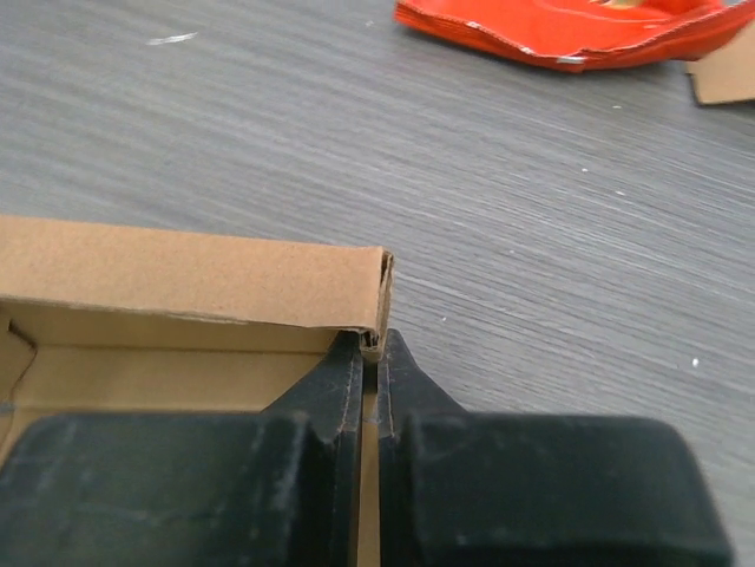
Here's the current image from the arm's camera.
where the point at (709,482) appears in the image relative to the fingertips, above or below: below
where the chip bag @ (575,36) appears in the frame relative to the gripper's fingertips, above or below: above
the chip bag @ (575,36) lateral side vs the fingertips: right
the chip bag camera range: 27.1 cm
